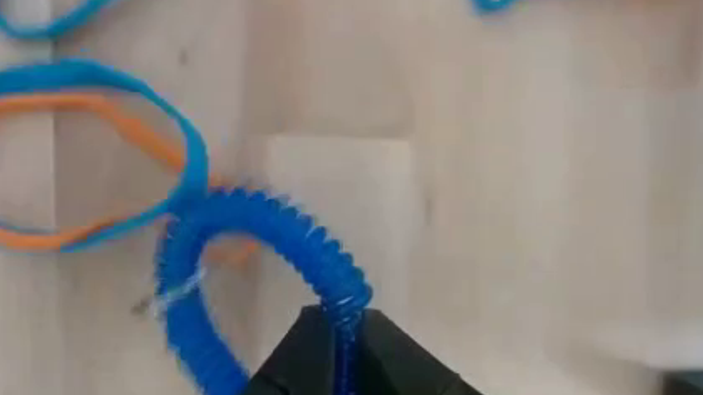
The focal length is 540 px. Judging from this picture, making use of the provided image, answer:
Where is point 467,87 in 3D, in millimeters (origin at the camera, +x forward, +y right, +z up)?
(160, 32, 31)

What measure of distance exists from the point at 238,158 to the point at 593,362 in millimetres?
126

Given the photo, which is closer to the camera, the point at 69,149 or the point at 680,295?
the point at 69,149

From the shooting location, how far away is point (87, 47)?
5.14 inches

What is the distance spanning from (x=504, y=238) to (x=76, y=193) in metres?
0.12

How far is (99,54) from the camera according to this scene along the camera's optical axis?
0.13 meters

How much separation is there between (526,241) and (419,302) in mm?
38

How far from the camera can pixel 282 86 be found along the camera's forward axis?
144 mm

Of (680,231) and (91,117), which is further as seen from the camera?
(680,231)

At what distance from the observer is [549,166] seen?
0.17 metres

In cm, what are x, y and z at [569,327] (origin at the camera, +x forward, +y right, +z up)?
(17.0, 6.6, -4.0)

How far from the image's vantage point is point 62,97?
12.8 cm

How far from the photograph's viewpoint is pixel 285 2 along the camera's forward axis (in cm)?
14.5

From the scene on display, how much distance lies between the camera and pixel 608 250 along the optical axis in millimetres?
174

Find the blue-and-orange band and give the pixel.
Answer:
[41,158]

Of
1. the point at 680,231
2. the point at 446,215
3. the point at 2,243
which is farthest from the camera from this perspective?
the point at 680,231

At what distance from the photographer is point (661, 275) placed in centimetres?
18.0

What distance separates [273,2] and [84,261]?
83mm
